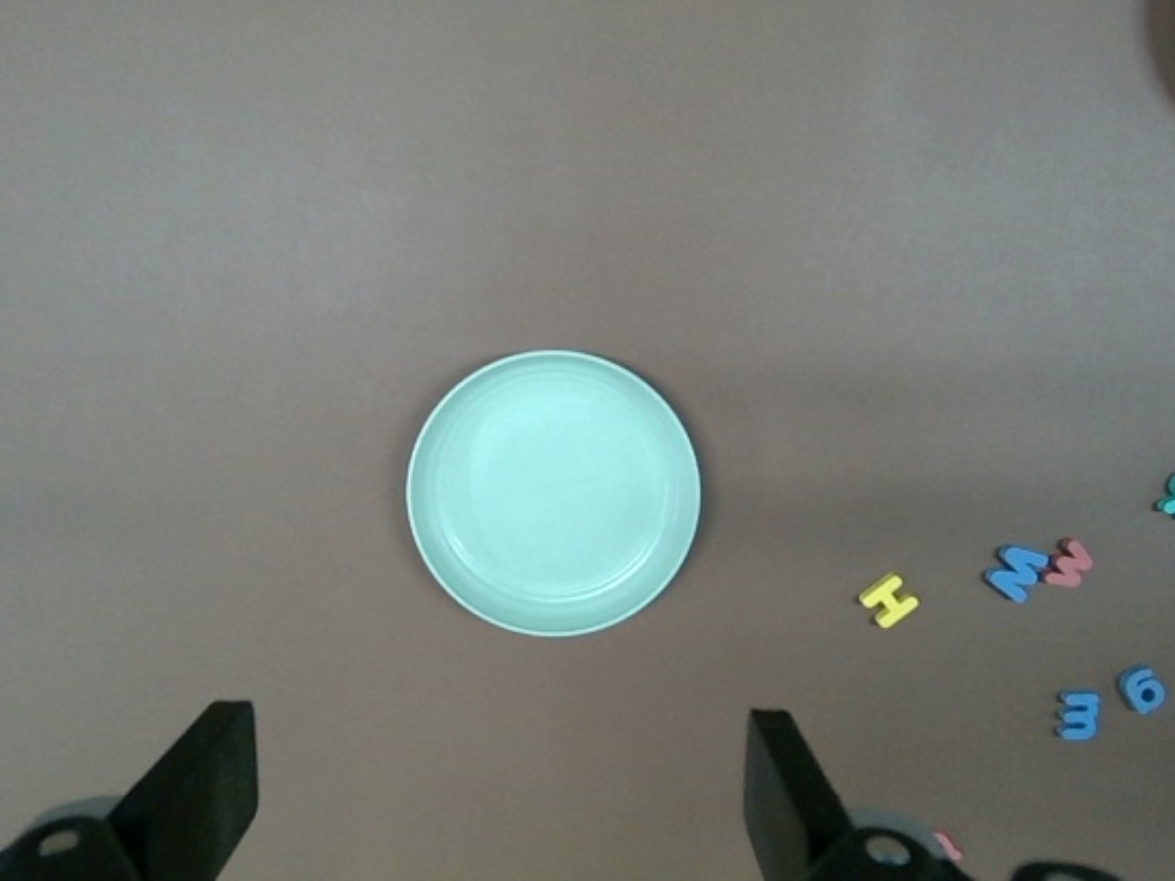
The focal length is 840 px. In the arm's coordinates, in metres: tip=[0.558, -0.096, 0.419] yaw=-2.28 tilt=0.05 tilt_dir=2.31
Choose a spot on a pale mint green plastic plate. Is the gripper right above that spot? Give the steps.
Pale mint green plastic plate: at (553, 478)
Spot straight below the gripper: (546, 441)
Gap right in the picture ≈ 0.004 m
Gap up in the picture ≈ -0.026 m
Picture right, in the arm's axes = (cos(yaw), sin(yaw)) = (cos(-2.28), sin(-2.28)) = (-0.651, -0.759)
Picture up, in the arm's axes = (-sin(yaw), cos(yaw)) = (0.759, -0.651)
Move = gap right × picture right + gap up × picture up = 0.004 × (-0.651, -0.759) + (-0.026) × (0.759, -0.651) = (-0.022, 0.014) m
Goal = tip + move = (0.558, -0.096) + (-0.022, 0.014) = (0.536, -0.082) m
Distance to move = √((-0.022)² + 0.014²) = 0.026 m
Lined up (within 0.02 m)? 0.026 ≥ 0.02, so no
